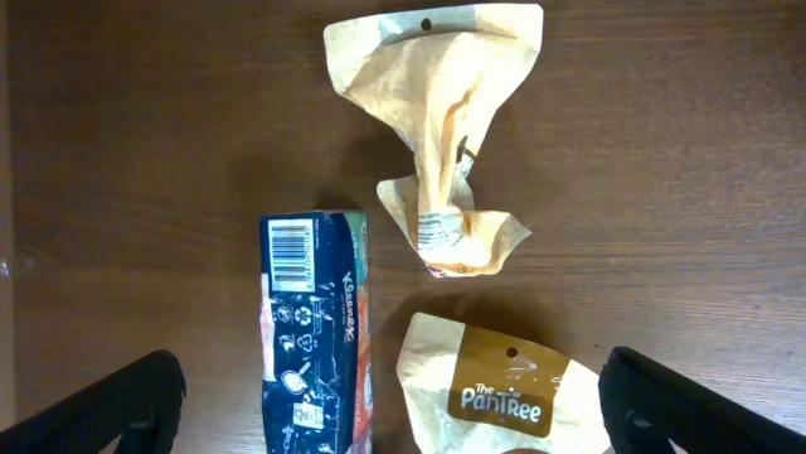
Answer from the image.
Prompt: The gripper won't move. Which way, right or left in this image, does the beige bag seen at (501, 396) have to travel to get in line with it?
Response: left

Prompt: is the pale packet seen at (430, 64) on the right of the claw?
Response: yes

Prompt: To widen the gap from the pale packet seen at (430, 64), which vertical direction should the gripper move in the picture?
Response: down

Prompt: Image-space vertical direction needed to move the pale packet seen at (430, 64) onto the beige bag seen at (501, 396): up or down?
Response: down

